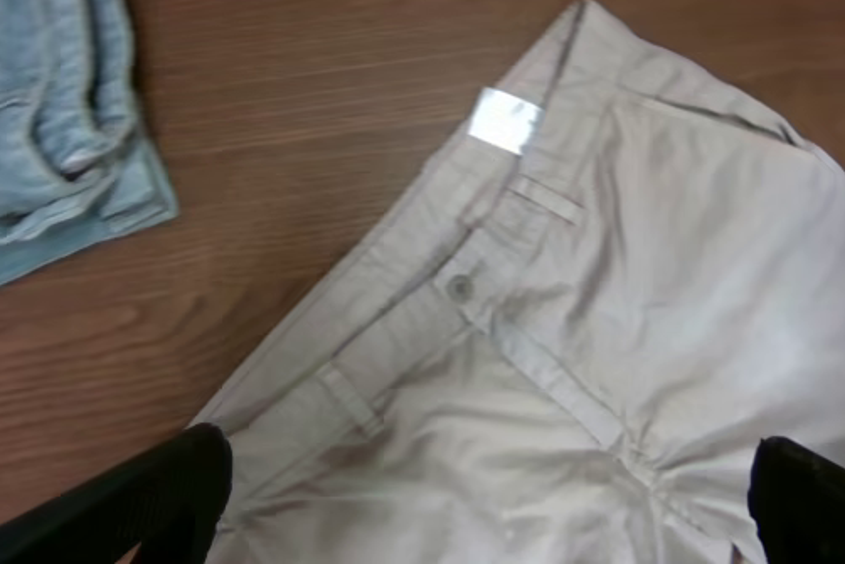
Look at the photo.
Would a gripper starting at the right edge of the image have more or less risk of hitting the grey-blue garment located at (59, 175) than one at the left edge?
Less
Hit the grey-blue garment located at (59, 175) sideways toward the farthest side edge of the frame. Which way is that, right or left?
Right
